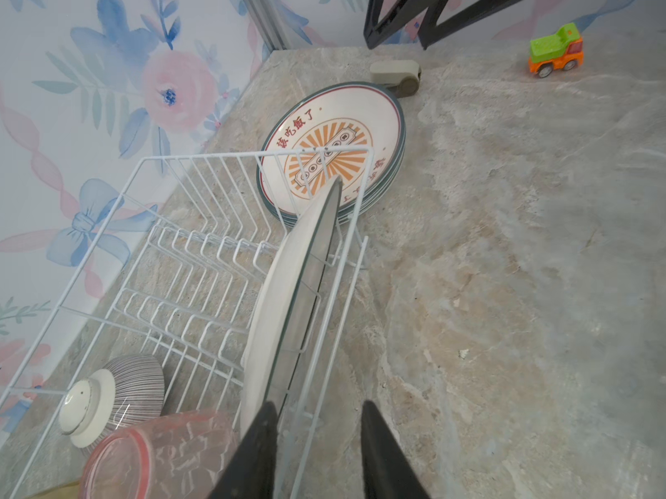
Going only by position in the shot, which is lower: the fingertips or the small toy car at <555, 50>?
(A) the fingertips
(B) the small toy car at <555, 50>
A
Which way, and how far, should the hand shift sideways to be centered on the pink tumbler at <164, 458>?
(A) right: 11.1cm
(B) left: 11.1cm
B
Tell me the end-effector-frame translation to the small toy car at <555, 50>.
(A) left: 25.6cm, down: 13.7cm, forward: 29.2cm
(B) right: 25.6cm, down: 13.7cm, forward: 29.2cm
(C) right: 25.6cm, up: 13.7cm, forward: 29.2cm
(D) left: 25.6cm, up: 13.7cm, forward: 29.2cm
C
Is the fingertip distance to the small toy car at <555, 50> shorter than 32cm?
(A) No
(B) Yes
A
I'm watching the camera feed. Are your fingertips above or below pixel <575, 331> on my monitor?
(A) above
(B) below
B
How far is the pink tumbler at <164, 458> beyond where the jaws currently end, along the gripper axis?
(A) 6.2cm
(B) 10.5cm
A
